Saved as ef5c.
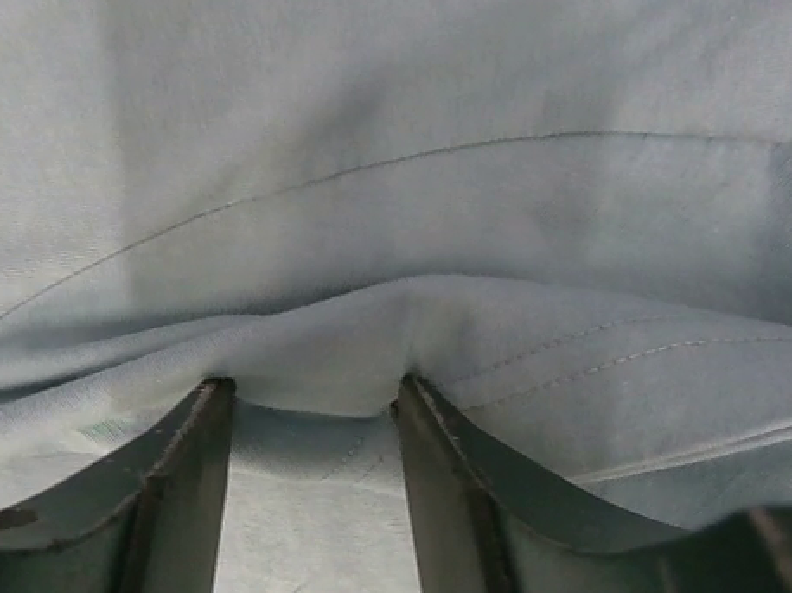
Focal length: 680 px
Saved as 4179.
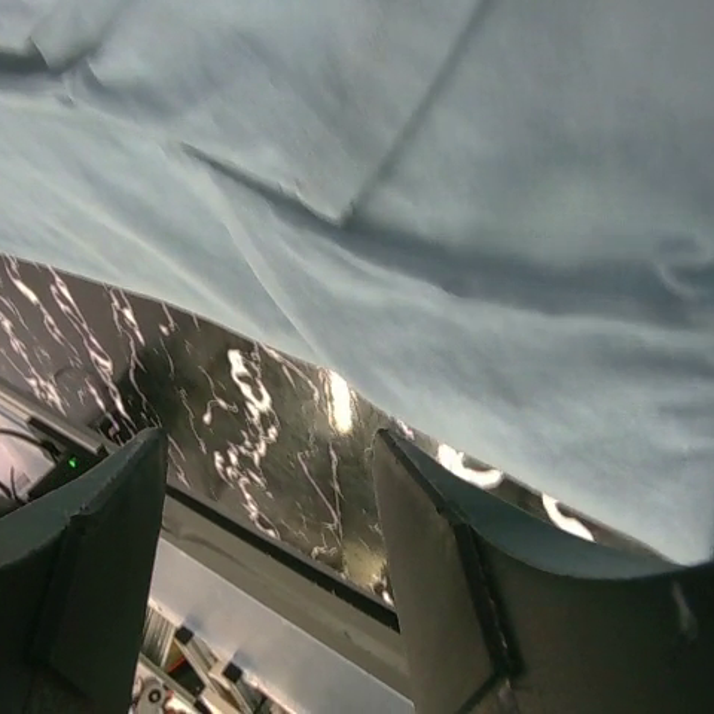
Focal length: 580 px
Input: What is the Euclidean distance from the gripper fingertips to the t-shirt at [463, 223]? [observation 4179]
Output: roughly 8.0 cm
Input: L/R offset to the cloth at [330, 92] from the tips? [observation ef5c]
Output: Something like 0.4 cm right.
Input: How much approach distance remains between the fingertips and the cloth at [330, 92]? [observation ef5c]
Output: Something like 3.8 cm.
